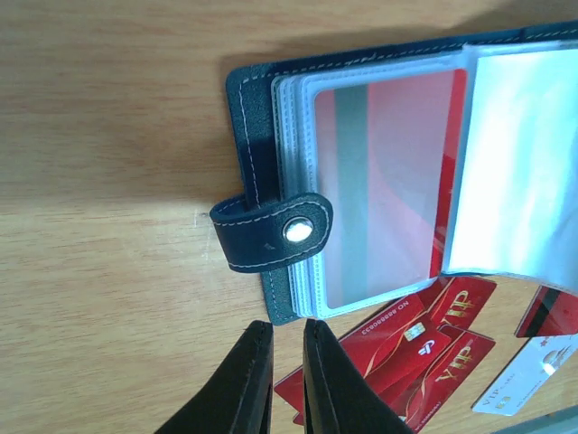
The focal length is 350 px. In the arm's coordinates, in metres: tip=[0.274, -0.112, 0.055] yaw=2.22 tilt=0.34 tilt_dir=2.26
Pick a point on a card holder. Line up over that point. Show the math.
Card holder: at (249, 221)
Going straight down, the gripper lands at: (248, 252)
Gap right in the picture ≈ -0.003 m
Gap up in the picture ≈ 0.025 m
Picture right, in the arm's axes = (cos(yaw), sin(yaw)) = (cos(2.22), sin(2.22)) = (-0.605, 0.797)
Picture up, in the arm's axes = (-sin(yaw), cos(yaw)) = (-0.797, -0.605)
Move = gap right * picture right + gap up * picture up = -0.003 * (-0.605, 0.797) + 0.025 * (-0.797, -0.605) = (-0.018, -0.018) m
Goal = tip + move = (0.274, -0.112) + (-0.018, -0.018) = (0.256, -0.130) m
Distance to move = sqrt((-0.018)^2 + (-0.018)^2) = 0.025 m
Lined up before the move (within 0.02 m)? 0.025 >= 0.02, so no
